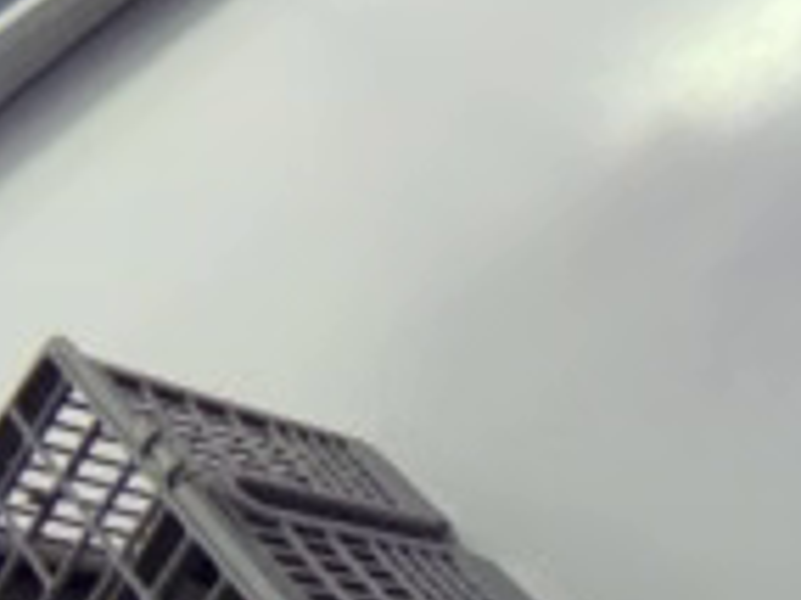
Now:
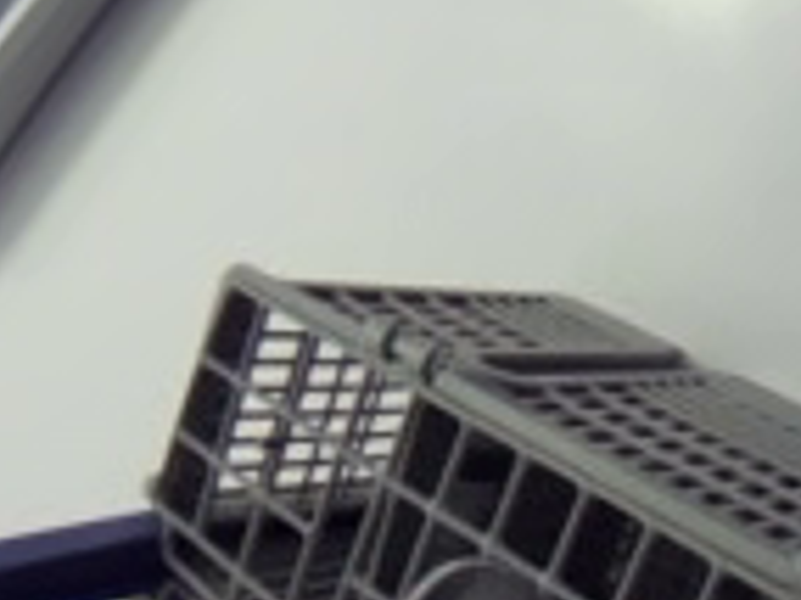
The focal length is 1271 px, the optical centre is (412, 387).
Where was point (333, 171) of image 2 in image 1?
[209, 267]
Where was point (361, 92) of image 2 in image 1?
[253, 203]
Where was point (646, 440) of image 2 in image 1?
[351, 594]
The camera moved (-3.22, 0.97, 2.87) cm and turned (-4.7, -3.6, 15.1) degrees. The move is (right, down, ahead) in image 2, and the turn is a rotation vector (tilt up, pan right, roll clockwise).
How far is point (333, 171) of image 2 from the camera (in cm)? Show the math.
In image 1: (209, 267)
Lens distortion: small
With the camera's turn undone = (209, 267) rotated by (4.7, 3.6, -15.1) degrees = (250, 210)
Parallax in x = 250 - 333 = -83 px
Pixels from centre = 250 - 412 = -162 px
Depth = (focal length · move right - pixels from centre · move ahead) / parallax = (1271 · (-3.22) - (-162) · 2.87) / (-83) = (-4092.62 - (-464.94)) / (-83) = -3627.68 / (-83) = 43.7 cm
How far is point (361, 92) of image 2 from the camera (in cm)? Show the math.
In image 1: (253, 203)
Lens distortion: small
With the camera's turn undone = (253, 203) rotated by (4.7, 3.6, -15.1) degrees = (275, 136)
Parallax in x = 275 - 361 = -86 px
Pixels from centre = 275 - 412 = -137 px
Depth = (focal length · move right - pixels from centre · move ahead) / parallax = (1271 · (-3.22) - (-137) · 2.87) / (-86) = (-4092.62 - (-393.19)) / (-86) = -3699.43 / (-86) = 43.0 cm
